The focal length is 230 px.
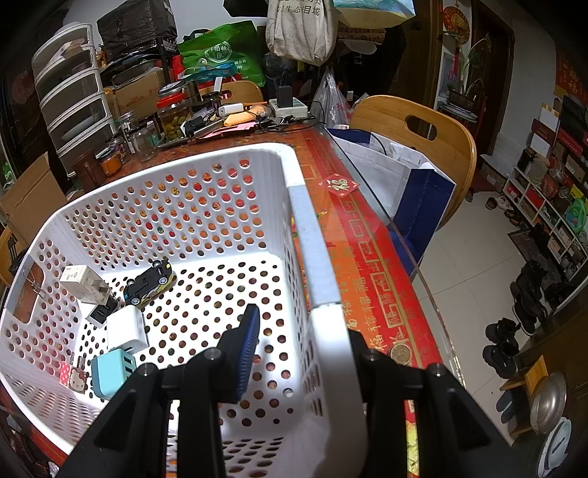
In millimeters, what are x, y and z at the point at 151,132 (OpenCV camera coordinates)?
(-394, -341, 480)

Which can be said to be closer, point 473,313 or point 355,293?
point 355,293

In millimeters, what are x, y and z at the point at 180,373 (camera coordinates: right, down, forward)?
(-42, 46, 70)

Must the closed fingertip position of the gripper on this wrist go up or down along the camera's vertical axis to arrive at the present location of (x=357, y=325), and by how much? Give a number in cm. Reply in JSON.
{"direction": "down", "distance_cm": 3.1}

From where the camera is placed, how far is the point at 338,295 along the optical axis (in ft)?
0.249

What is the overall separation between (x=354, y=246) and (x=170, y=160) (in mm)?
496

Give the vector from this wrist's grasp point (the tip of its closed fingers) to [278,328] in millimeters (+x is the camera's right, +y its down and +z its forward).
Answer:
(-13, 29, 60)

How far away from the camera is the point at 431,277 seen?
1.091 m

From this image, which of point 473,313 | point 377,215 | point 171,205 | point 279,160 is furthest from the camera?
point 473,313

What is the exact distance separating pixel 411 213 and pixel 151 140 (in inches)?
28.14

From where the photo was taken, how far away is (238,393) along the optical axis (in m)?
0.067

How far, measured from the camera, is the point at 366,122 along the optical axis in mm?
552

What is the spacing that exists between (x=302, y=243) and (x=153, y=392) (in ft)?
0.268

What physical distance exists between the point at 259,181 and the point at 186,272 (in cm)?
13.3

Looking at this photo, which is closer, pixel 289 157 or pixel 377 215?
pixel 289 157

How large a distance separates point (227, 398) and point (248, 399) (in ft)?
0.348

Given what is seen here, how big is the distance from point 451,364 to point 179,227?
1.005 ft

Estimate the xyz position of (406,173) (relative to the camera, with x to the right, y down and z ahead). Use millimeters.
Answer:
(239, -166, 405)

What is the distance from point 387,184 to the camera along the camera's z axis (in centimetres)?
44.9

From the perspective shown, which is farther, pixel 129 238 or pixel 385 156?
pixel 385 156

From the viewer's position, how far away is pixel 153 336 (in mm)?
184

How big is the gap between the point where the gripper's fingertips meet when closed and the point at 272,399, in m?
0.084

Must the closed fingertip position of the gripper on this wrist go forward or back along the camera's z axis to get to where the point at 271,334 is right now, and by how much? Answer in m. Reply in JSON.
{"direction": "forward", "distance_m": 0.059}

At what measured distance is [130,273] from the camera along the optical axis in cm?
23.7

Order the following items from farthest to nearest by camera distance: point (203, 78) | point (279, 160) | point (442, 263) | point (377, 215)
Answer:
point (442, 263) > point (203, 78) > point (377, 215) > point (279, 160)

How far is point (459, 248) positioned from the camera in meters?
1.204

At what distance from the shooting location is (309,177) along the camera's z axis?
36.2 centimetres
